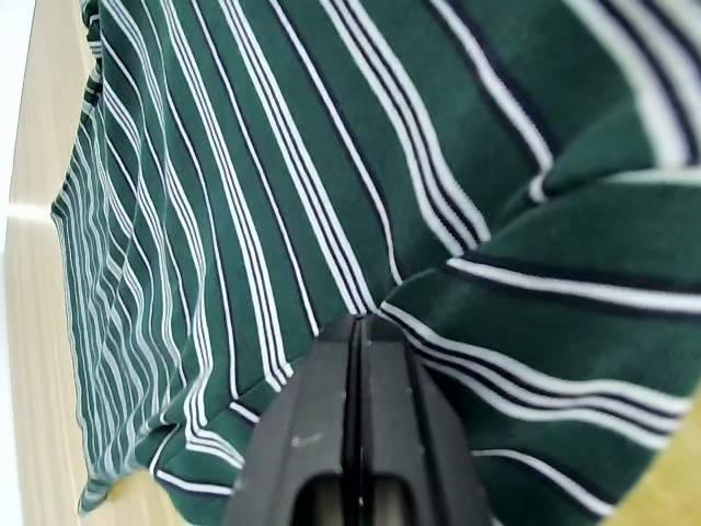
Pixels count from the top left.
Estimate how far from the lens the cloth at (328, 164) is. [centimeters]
10.1
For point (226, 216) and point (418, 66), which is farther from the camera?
point (226, 216)
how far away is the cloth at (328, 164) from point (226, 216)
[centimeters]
5.6
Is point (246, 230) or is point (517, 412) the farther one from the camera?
point (246, 230)
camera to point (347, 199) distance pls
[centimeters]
9.7
